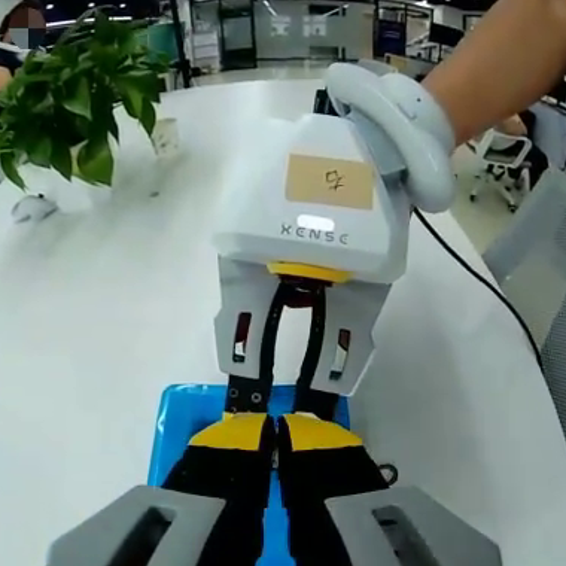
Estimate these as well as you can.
Prompt: How long is the tan sticker at <318, 180> from one end to the other?
Response: 2.5 centimetres.

